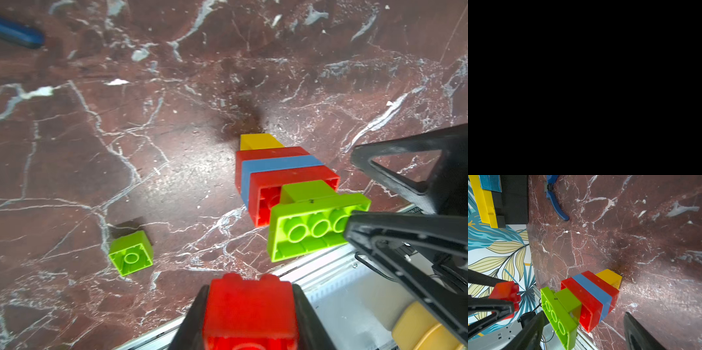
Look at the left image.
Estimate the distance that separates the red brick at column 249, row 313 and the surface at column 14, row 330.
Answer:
12.9 in
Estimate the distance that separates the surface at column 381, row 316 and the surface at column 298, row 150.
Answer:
23.4 in
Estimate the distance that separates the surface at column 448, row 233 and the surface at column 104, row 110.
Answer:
9.2 in
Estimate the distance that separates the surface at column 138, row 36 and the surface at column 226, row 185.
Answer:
6.0 in
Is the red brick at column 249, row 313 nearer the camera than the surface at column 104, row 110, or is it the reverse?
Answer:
the red brick at column 249, row 313
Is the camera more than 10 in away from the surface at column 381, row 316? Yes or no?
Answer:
yes
